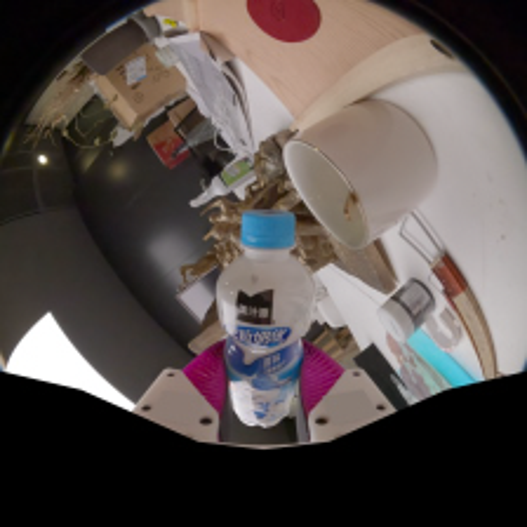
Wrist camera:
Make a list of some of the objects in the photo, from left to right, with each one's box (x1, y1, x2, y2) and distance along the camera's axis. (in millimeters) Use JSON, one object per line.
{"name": "driftwood piece", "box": [181, 252, 219, 287], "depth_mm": 551}
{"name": "driftwood piece", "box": [188, 320, 226, 355], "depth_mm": 399}
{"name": "driftwood piece", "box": [200, 301, 219, 329], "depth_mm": 467}
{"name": "driftwood piece", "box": [202, 221, 240, 242], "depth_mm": 315}
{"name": "driftwood piece", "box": [254, 136, 287, 186], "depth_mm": 245}
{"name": "driftwood piece", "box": [273, 191, 301, 212], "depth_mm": 261}
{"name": "white mug", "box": [285, 101, 438, 249], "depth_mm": 80}

